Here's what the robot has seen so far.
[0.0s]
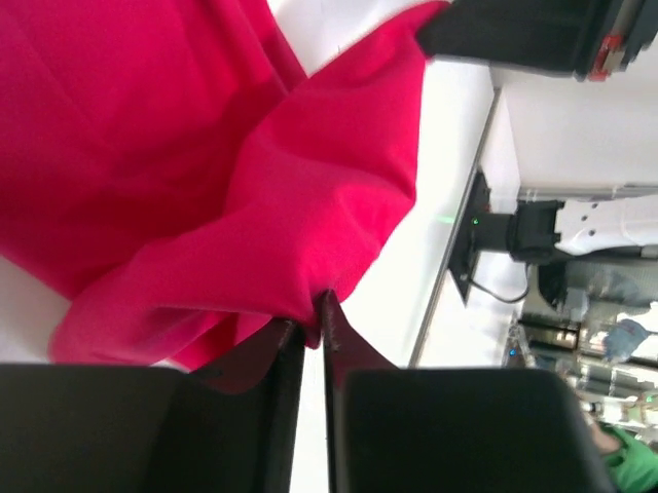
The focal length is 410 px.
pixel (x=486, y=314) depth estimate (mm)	799
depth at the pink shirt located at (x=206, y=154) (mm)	234
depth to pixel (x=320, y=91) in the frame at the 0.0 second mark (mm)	208
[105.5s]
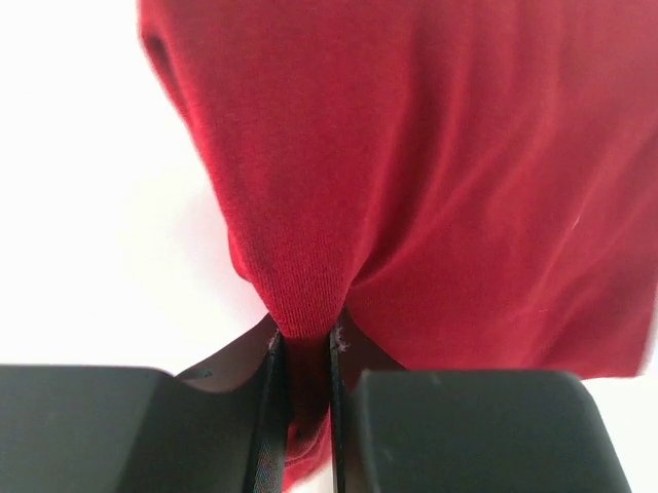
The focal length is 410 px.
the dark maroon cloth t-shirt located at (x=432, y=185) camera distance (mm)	149
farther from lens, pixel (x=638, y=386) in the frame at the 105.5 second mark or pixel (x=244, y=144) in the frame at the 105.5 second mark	pixel (x=638, y=386) in the frame at the 105.5 second mark
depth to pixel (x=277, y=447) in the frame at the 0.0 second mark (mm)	72
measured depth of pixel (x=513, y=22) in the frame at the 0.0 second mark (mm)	196
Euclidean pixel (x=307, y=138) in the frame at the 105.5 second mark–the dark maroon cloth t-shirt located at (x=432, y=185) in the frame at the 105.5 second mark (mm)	55
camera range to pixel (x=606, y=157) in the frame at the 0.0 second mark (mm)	783
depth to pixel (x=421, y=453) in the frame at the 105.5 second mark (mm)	30
